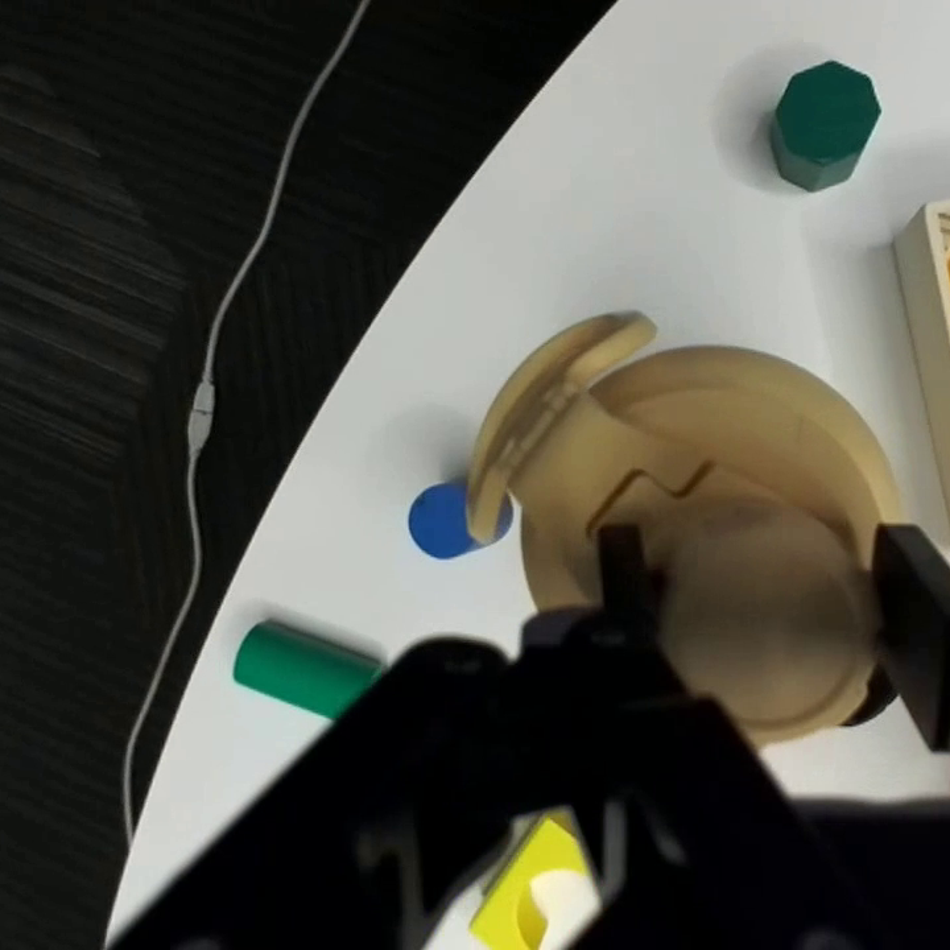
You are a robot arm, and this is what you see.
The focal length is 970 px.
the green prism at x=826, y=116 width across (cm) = 3.6
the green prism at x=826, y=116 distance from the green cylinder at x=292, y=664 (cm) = 31.7
